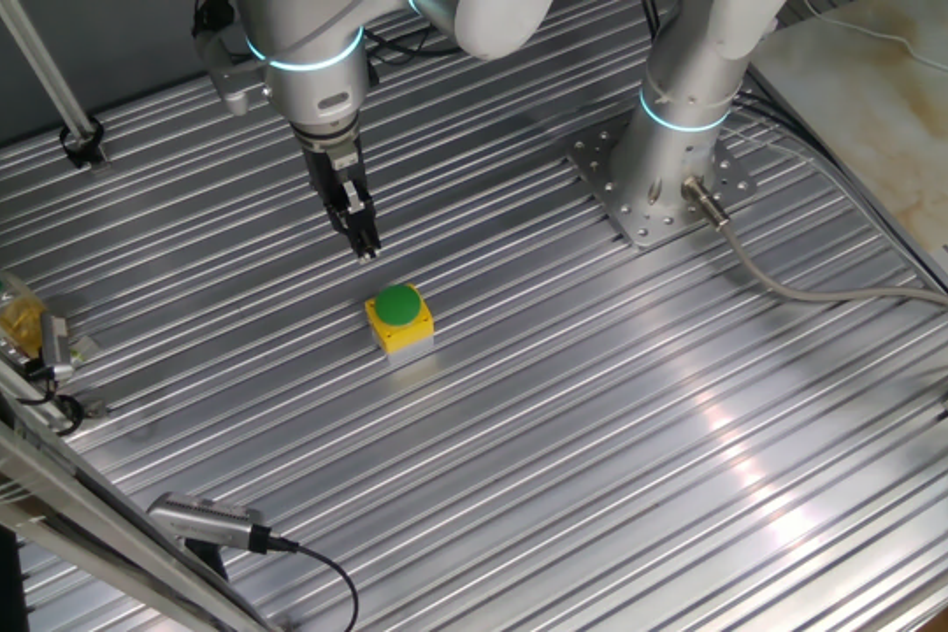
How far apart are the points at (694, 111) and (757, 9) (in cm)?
16.7
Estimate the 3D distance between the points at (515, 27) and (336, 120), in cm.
19.7
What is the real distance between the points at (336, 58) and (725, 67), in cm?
52.4
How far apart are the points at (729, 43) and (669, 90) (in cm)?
10.9
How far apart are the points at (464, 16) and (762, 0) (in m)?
0.45
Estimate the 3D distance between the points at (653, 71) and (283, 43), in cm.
55.8
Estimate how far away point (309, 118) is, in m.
0.74
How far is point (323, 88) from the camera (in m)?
0.71
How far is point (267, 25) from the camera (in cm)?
64.4
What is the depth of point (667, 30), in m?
1.00
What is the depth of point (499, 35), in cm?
64.0
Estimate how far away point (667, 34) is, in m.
1.00
